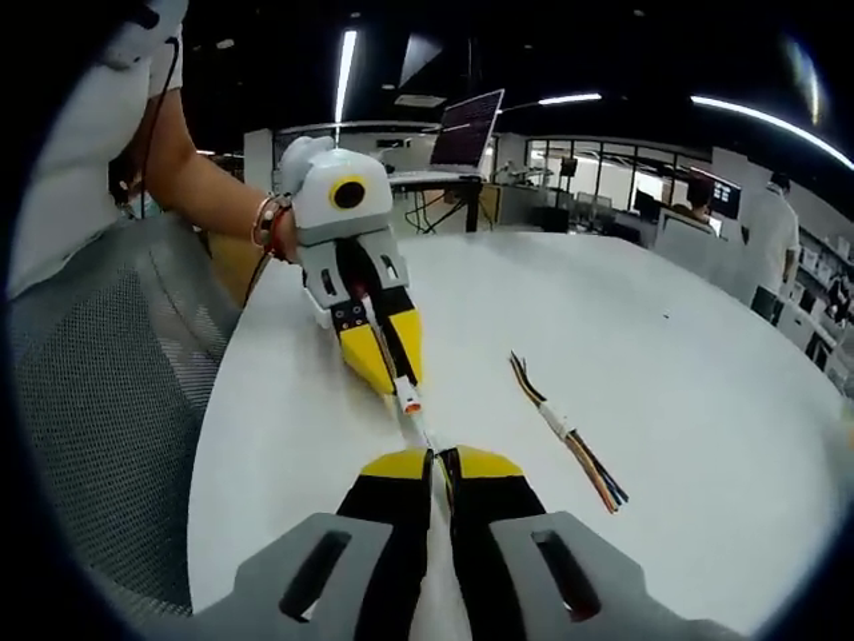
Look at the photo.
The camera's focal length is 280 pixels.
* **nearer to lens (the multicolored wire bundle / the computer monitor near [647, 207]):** the multicolored wire bundle
